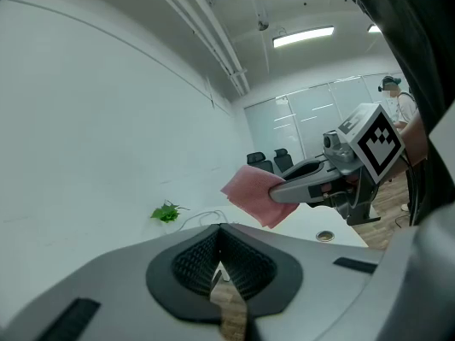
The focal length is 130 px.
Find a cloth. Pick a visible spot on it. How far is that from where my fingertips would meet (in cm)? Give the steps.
Where the fingertips would meet: pixel (224, 222), depth ≈ 11.0 cm
Cloth: pixel (253, 193), depth ≈ 19.6 cm
Forward = object depth − fingertip depth = 19.6 − 11.0 = 8.6 cm
Right of the fingertips ≈ 5.1 cm
Down from the fingertips ≈ -0.6 cm
Total distance = √(forward² + right² + down²) = √(8.6² + 5.1² + (-0.6)²) = 10.0 cm
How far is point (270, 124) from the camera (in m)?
2.70
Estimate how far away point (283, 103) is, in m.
2.52
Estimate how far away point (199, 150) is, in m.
1.28
